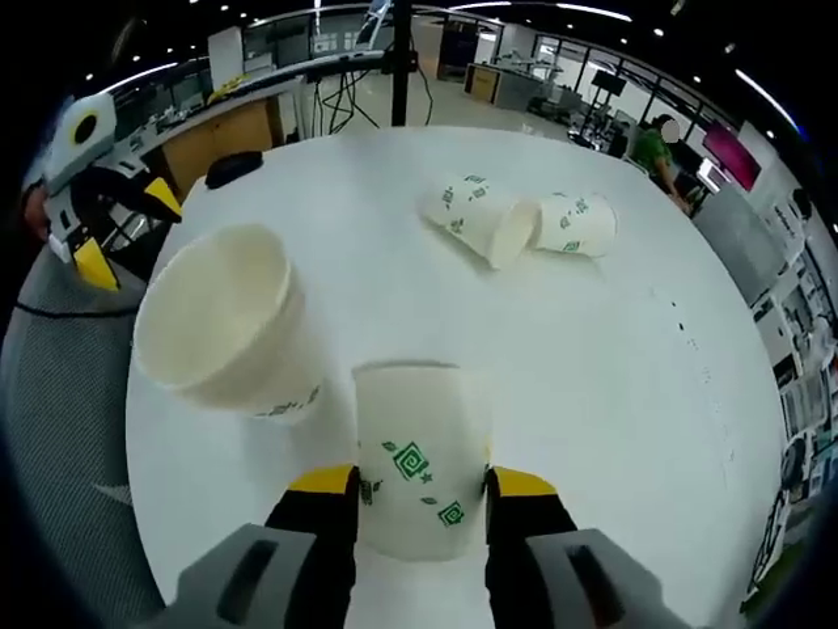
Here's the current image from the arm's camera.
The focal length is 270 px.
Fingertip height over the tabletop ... 28 mm
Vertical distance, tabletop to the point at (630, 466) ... 0 mm
